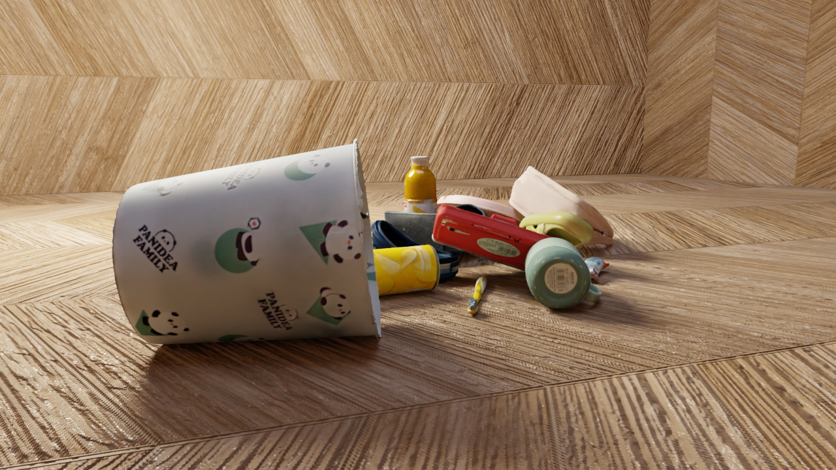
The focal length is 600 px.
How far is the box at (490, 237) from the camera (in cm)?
95.2
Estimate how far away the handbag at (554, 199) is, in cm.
124.3
